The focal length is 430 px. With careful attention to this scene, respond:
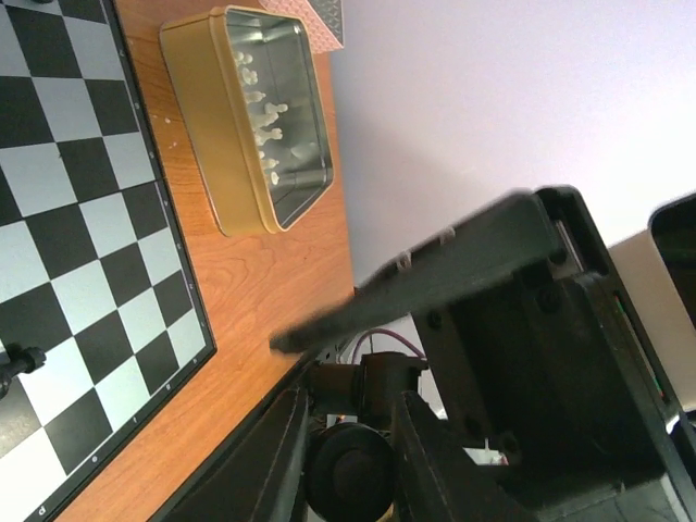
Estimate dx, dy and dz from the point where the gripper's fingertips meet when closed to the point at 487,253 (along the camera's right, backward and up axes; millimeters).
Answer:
(35, -14, 37)

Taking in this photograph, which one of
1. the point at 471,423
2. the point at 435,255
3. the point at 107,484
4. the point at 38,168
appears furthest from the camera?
the point at 107,484

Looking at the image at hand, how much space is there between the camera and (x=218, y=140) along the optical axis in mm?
336

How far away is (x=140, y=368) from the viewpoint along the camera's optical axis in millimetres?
264

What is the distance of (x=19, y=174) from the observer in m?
0.199

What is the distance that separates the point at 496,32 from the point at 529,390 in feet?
2.322

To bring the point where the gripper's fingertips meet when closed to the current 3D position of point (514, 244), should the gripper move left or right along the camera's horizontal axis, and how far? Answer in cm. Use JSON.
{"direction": "right", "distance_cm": 4.3}

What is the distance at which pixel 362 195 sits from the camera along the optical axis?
0.788 meters

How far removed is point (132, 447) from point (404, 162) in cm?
61.9

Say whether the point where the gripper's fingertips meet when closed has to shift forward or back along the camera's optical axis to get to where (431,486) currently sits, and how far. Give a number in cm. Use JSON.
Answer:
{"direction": "back", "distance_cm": 3.7}

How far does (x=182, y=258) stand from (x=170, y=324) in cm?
4.9

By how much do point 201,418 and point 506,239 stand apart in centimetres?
31.0

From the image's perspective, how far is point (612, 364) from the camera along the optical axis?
111 mm

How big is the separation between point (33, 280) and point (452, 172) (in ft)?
2.150

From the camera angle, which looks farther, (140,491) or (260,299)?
(260,299)

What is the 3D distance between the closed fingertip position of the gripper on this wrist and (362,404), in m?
0.398

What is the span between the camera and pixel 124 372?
0.252m

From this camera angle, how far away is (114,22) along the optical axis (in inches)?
10.18

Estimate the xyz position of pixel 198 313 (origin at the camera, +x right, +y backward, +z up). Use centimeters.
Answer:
(-11.1, -32.2, -3.9)

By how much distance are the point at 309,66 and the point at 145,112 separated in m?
0.239

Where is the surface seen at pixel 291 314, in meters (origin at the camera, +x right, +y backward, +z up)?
(-0.063, -0.514, -0.063)

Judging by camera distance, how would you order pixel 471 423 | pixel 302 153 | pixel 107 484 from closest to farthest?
pixel 471 423 → pixel 107 484 → pixel 302 153

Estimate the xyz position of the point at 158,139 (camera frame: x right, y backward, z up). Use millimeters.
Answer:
(-138, -313, 91)

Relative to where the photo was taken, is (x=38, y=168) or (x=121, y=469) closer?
(x=38, y=168)

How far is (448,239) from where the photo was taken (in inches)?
4.31

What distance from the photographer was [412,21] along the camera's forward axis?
2.331 ft

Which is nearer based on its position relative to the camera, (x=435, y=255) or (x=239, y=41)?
(x=435, y=255)
